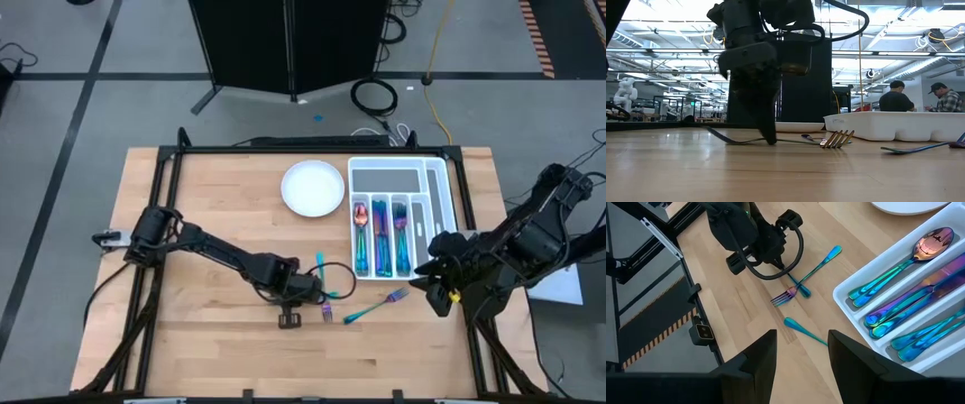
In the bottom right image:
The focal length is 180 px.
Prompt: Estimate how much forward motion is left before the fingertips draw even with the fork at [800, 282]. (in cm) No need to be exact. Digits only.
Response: 32

